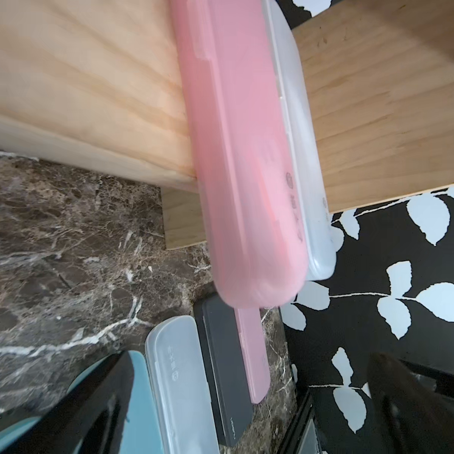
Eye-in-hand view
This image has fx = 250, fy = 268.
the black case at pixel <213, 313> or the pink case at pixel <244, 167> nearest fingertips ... the pink case
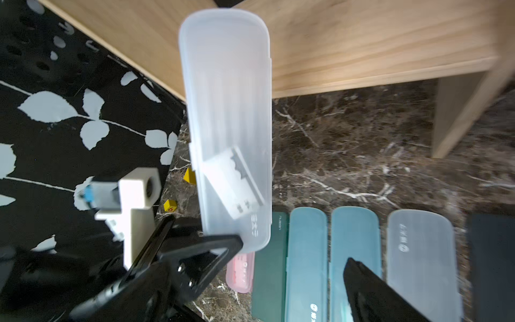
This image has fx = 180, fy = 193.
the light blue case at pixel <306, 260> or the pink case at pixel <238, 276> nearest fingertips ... the light blue case
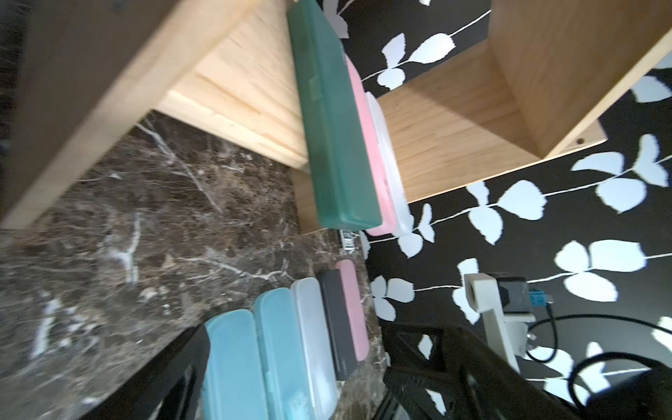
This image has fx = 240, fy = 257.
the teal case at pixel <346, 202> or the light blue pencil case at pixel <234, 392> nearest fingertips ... the teal case
